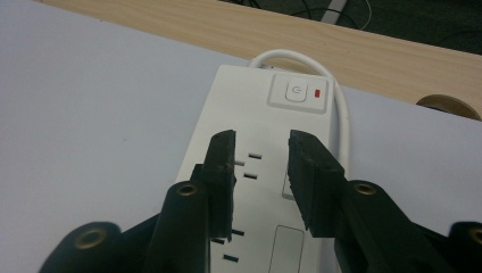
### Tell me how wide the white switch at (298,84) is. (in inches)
0.5

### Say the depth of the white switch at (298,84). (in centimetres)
16.8

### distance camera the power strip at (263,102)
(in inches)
6.5

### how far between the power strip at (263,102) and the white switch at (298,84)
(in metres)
0.027

